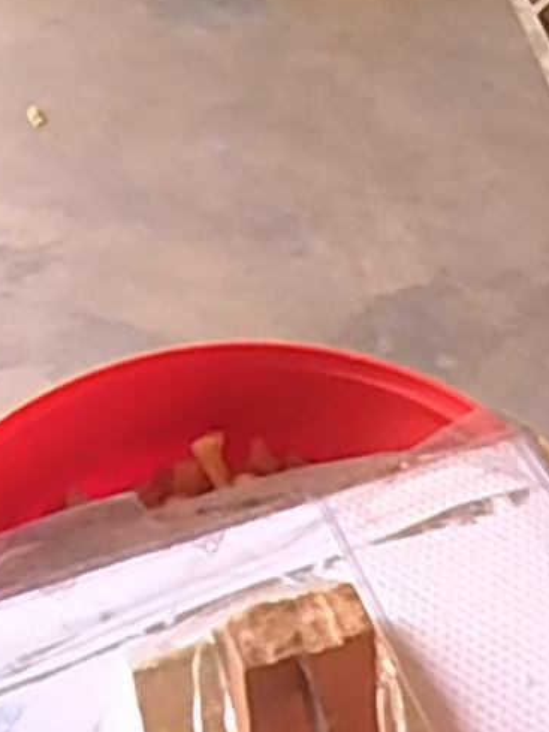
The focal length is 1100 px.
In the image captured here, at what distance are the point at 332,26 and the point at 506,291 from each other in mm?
519

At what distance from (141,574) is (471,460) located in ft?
0.460

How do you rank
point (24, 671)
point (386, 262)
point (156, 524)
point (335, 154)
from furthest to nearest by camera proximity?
1. point (335, 154)
2. point (386, 262)
3. point (156, 524)
4. point (24, 671)

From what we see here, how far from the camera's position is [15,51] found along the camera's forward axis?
135.2cm

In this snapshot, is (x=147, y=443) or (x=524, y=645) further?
(x=147, y=443)

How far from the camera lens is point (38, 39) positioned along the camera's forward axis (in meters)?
1.374

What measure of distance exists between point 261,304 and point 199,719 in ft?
2.340

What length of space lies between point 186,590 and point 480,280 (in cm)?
72.8

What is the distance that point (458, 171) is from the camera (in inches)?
46.57

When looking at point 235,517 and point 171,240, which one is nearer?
point 235,517

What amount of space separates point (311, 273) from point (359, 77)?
14.82 inches

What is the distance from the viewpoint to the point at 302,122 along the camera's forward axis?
1251 mm

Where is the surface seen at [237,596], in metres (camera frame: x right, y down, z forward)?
(-0.013, 0.083, 0.406)

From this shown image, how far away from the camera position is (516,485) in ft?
1.448

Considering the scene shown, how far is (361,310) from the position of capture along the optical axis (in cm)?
103.0

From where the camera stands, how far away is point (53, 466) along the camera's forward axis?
0.497 meters

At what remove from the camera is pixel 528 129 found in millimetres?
1241

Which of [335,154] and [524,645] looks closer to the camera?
[524,645]

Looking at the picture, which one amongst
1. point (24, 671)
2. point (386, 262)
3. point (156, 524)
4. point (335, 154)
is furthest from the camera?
point (335, 154)

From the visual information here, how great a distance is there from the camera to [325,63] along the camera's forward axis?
135.3 centimetres

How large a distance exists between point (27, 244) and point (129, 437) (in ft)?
2.054

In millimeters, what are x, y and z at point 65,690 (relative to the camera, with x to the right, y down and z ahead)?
(-70, 109, 382)

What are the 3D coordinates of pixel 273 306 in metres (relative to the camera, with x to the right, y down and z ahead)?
(-0.001, -0.057, 1.044)
